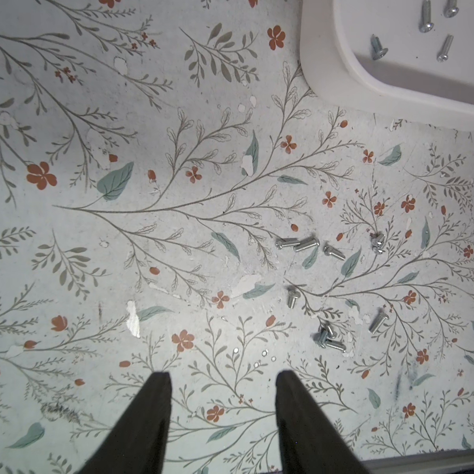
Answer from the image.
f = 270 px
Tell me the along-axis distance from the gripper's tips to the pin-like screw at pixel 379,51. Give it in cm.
20.8 cm.

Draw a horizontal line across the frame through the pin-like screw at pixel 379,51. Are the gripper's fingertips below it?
Yes.

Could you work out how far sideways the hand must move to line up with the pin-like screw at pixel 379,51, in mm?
130 mm to the right.

